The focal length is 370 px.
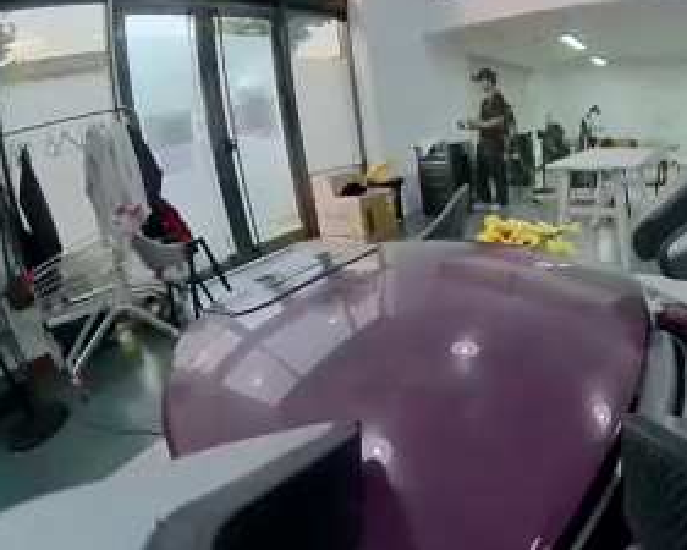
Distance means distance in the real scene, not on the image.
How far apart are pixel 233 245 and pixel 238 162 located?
0.784 m

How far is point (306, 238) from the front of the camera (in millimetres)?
4321

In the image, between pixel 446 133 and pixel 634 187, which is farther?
pixel 446 133

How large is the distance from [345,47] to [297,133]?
4.387 ft

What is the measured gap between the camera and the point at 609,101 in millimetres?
5439

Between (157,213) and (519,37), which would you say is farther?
(519,37)

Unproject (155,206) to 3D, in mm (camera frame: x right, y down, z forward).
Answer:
(-1366, -457, 2728)

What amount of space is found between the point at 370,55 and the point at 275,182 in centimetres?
190.9

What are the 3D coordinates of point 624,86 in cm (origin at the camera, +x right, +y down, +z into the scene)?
(517.2, -375.9, 515.5)

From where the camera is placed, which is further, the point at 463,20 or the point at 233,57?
the point at 463,20

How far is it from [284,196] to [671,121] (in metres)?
7.075

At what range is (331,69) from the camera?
4114 mm

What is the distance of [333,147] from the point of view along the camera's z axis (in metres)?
4.342

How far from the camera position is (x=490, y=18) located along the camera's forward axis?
12.752ft

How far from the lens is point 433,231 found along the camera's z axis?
1189 millimetres

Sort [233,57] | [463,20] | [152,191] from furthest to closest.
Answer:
[463,20] → [233,57] → [152,191]

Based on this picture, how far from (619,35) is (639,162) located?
13.614ft

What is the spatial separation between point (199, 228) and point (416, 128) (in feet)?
10.025

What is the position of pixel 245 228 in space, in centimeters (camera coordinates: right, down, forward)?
(-96.6, -44.2, 381.8)

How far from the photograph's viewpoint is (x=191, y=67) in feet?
10.378

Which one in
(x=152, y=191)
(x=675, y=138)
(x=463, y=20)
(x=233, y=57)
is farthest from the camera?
(x=675, y=138)

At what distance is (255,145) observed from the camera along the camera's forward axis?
3.714 meters

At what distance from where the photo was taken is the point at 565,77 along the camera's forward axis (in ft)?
18.804
